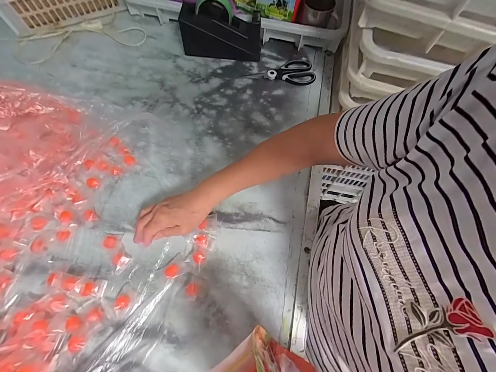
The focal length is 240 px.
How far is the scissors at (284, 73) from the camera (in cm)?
62.5
